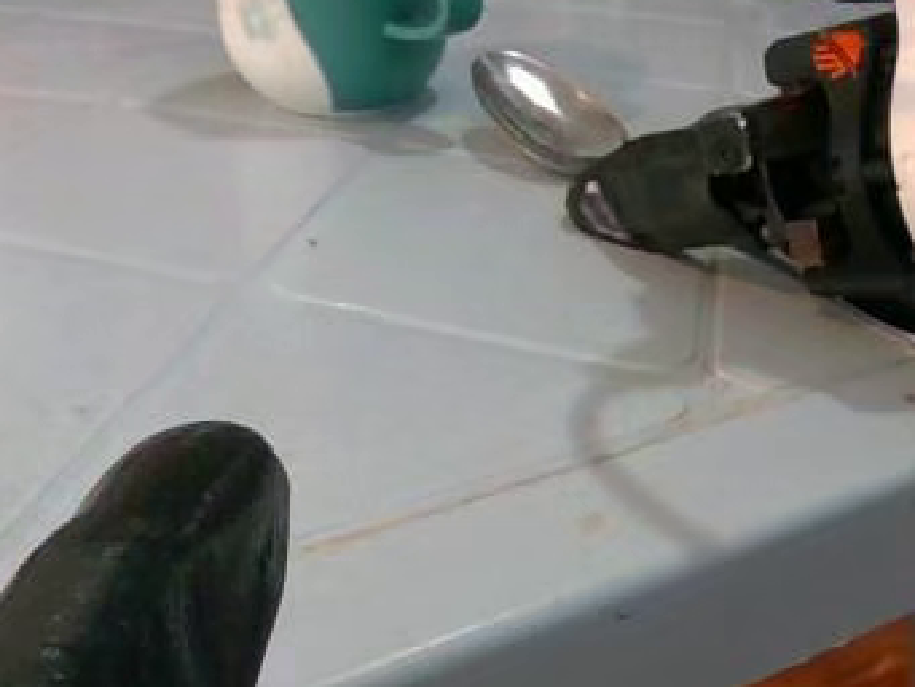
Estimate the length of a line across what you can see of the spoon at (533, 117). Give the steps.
True span ~ 2.6 cm
Edges: (512, 139), (571, 80)
Apparent span = sqrt((571 - 512)**2 + (139 - 80)**2) = 83 px
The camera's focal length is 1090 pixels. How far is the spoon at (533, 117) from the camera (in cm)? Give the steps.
Distance from the camera = focal length * true span / apparent span = 1090 * 2.6 / 83 = 34.1 cm
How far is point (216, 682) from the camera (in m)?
0.081
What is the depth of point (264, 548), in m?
0.094
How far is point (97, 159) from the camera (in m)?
0.336
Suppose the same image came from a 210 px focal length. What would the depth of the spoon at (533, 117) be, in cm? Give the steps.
Distance from the camera = focal length * true span / apparent span = 210 * 2.6 / 83 = 6.6 cm
